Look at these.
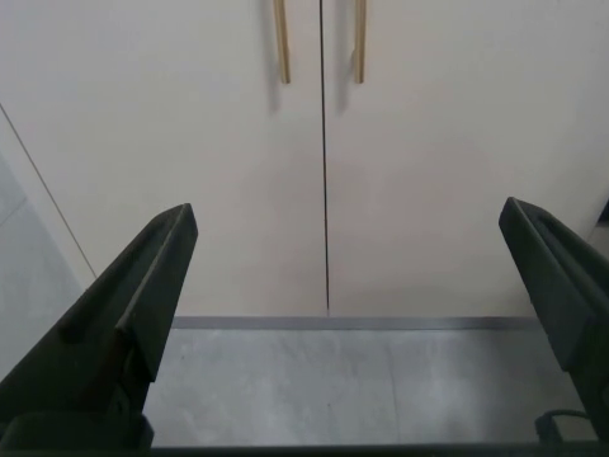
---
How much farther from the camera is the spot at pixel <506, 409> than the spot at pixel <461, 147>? approx. 228 millimetres
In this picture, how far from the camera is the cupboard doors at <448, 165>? approx. 558 millimetres
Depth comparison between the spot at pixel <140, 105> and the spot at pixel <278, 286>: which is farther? the spot at pixel <278, 286>
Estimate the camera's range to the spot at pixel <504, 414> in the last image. approx. 759 millimetres
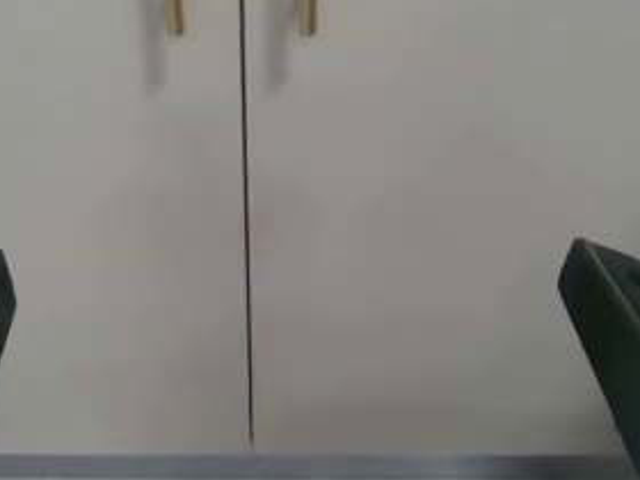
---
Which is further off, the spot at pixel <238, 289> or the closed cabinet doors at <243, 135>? the spot at pixel <238, 289>
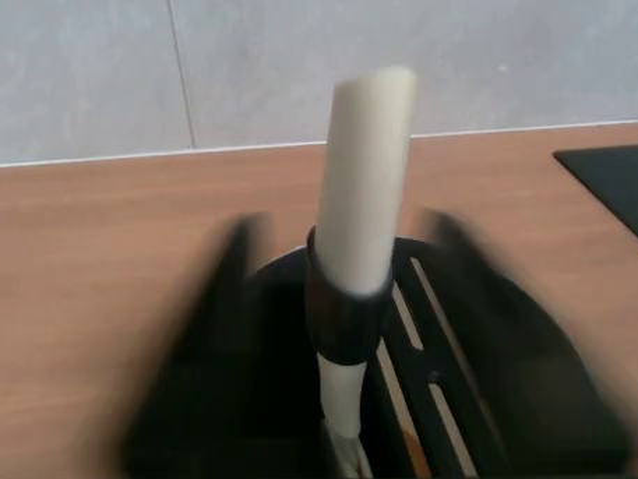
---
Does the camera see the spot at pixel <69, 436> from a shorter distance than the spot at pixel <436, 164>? yes
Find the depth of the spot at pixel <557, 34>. approx. 673 millimetres
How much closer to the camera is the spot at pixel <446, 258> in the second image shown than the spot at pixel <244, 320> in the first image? 289 millimetres
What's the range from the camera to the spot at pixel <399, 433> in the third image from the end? approx. 750 millimetres
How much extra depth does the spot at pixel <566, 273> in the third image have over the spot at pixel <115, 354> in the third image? approx. 115 millimetres
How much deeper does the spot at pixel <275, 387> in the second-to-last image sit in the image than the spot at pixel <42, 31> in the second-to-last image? approx. 235 millimetres
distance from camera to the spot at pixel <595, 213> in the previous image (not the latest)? approx. 613 millimetres
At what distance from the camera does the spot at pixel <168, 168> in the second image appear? approx. 559 millimetres
